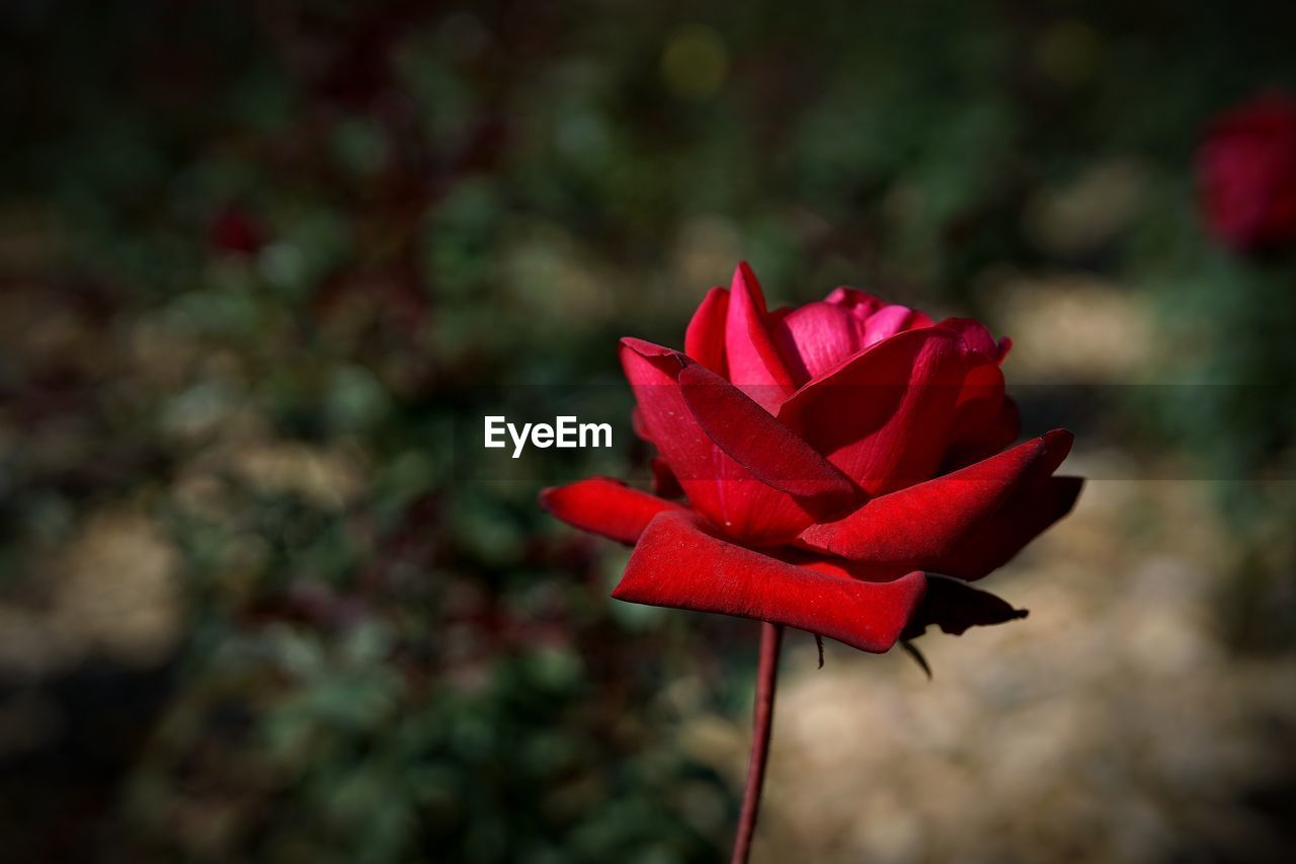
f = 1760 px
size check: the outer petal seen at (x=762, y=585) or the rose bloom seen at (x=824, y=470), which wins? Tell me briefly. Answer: The rose bloom, by longest dimension.
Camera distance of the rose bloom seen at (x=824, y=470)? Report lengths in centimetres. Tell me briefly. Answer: 32.0 cm from the camera.
